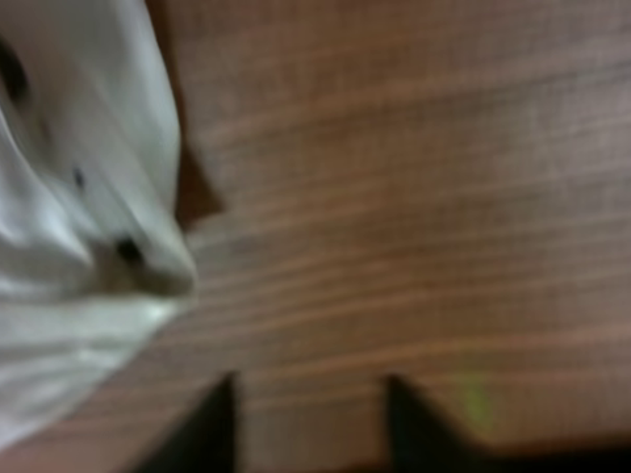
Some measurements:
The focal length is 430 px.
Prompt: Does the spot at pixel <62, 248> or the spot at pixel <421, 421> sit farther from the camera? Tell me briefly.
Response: Probably the spot at pixel <62, 248>.

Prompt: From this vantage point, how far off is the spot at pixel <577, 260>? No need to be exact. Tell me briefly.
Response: Roughly 5 inches from the viewpoint.

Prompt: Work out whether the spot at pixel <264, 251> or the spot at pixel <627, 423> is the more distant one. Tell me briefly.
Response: The spot at pixel <627, 423> is further.

